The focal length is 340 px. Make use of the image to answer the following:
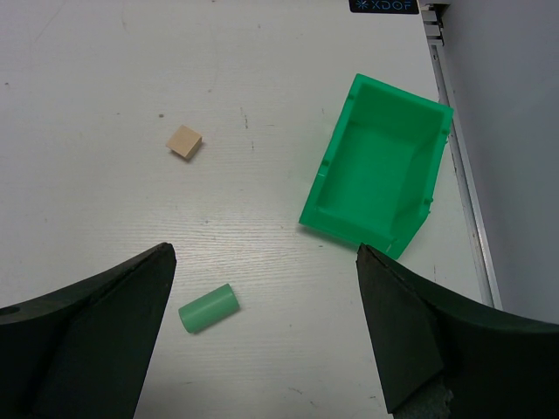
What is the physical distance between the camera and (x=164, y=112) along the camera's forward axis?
1.476 ft

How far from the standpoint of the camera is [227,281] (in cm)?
39.5

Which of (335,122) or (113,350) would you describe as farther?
(335,122)

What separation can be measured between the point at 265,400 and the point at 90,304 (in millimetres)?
330

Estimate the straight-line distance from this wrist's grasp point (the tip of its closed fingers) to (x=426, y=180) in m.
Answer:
0.27

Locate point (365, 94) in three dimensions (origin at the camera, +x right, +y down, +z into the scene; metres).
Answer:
(0.101, -0.142, 0.403)

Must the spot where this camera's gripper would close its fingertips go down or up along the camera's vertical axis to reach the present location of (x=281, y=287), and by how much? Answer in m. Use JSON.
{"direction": "down", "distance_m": 0.068}

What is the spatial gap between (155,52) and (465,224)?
48.0 cm

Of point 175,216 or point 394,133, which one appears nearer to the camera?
point 175,216

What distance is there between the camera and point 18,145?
1.387 ft

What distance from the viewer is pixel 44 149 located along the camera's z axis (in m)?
0.42

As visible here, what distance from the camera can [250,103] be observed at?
1.518 ft

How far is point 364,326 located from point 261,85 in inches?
13.44

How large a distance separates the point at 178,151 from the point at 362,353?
320mm

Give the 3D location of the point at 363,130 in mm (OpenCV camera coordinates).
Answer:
(112, -113, 456)

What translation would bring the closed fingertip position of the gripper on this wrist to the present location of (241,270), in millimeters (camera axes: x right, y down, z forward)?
(-38, 48, 251)

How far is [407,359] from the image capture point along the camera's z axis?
92 millimetres

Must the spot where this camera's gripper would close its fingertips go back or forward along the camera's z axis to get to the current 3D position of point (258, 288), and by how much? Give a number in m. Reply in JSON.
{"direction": "forward", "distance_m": 0.246}

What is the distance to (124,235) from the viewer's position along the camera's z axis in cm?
40.1

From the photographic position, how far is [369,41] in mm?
508

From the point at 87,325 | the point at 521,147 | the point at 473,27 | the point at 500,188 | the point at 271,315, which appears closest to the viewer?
the point at 87,325

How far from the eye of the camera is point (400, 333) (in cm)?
9.7

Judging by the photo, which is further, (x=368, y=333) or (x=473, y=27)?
(x=473, y=27)

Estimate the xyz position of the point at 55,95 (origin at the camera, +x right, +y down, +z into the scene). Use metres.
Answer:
(-0.296, -0.157, 0.445)

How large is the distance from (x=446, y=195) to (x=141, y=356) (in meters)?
0.43

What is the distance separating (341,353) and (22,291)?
363 millimetres

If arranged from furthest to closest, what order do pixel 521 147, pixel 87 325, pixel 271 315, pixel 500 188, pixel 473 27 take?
pixel 473 27, pixel 500 188, pixel 521 147, pixel 271 315, pixel 87 325
